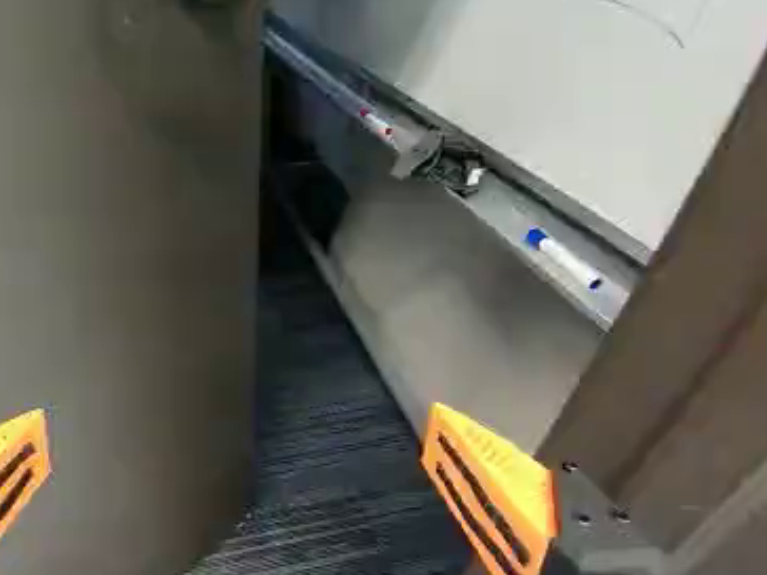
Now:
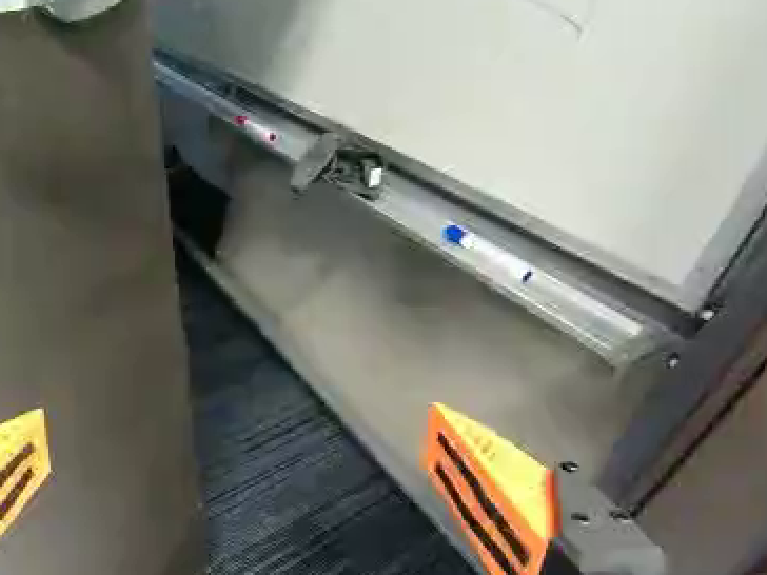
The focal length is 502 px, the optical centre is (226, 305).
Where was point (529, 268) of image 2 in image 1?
[599, 277]
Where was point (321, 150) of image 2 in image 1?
[425, 145]
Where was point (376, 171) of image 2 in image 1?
[476, 171]
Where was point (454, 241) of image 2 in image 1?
[533, 244]
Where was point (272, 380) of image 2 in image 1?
[353, 371]
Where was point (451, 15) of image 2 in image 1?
[568, 24]
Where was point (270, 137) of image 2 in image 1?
[386, 131]
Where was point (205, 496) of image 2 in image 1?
[260, 455]
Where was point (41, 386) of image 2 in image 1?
[129, 276]
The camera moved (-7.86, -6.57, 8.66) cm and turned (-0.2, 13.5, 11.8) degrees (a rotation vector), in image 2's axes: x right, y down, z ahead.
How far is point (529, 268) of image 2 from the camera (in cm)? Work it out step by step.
Same point in image 1: (599, 277)
Lens distortion: small
Without the rotation = (599, 277) rotated by (0.2, -13.5, -11.8) degrees = (430, 224)
Shift in x = 430 - 529 = -99 px
Pixels from centre = 430 - 226 = 204 px
Depth = (focal length · move right - pixels from centre · move ahead) / shift = (502 · (-7.86) - 204 · 8.66) / (-99) = (-3945.72 - 1766.64) / (-99) = -5712.36 / (-99) = 57.7 cm
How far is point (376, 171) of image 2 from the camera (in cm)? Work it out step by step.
Same point in image 1: (476, 171)
Lens distortion: small
Without the rotation = (476, 171) rotated by (0.2, -13.5, -11.8) degrees = (313, 146)
Shift in x = 313 - 376 = -63 px
Pixels from centre = 313 - 226 = 87 px
Depth = (focal length · move right - pixels from centre · move ahead) / shift = (502 · (-7.86) - 87 · 8.66) / (-63) = (-3945.72 - 753.42) / (-63) = -4699.14 / (-63) = 74.6 cm
